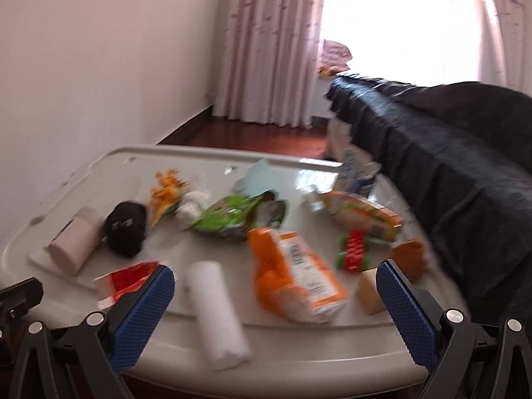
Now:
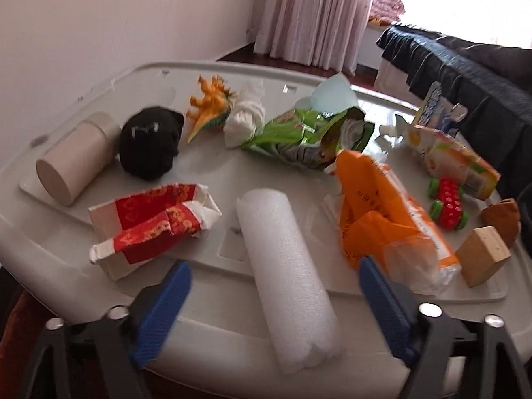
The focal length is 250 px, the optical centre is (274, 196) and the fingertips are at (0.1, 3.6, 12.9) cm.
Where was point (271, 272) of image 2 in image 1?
[205, 312]
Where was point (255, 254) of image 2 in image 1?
[196, 302]
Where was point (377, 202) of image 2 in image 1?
[274, 264]
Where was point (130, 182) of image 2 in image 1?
[115, 258]
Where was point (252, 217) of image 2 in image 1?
[195, 280]
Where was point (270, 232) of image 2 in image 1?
[206, 289]
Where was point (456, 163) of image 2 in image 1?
[361, 217]
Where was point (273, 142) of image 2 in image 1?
[207, 228]
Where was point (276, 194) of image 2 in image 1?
[212, 264]
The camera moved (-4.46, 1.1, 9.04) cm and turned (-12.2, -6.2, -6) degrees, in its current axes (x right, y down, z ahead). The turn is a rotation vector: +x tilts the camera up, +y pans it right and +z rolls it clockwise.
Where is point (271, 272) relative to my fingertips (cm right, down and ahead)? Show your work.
Match in image 1: (205, 312)
Lens distortion: too large to triangulate
Depth ≈ 12.9 cm
Right of the camera = (x - centre x) · depth / focal length = (271 - 274) · 12.9 / 250 = -0.2 cm
Down from the camera = (y - centre y) · depth / focal length = (272 - 196) · 12.9 / 250 = 3.9 cm
Offset = (right, down, depth) - fingertips = (-0.2, 3.9, 12.9) - (0.1, 3.6, 12.9) = (-0.3, 0.3, 0.0) cm
If I closed now, would that point be between the fingertips? yes
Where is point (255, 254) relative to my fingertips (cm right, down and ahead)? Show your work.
Match in image 1: (196, 302)
Lens distortion: too large to triangulate
Depth ≈ 14.1 cm
Right of the camera = (x - centre x) · depth / focal length = (255 - 274) · 14.1 / 250 = -1.1 cm
Down from the camera = (y - centre y) · depth / focal length = (254 - 196) · 14.1 / 250 = 3.3 cm
Offset = (right, down, depth) - fingertips = (-1.1, 3.3, 14.1) - (0.1, 3.6, 12.9) = (-1.2, -0.3, 1.2) cm
If I closed now, would that point be between the fingertips? maybe
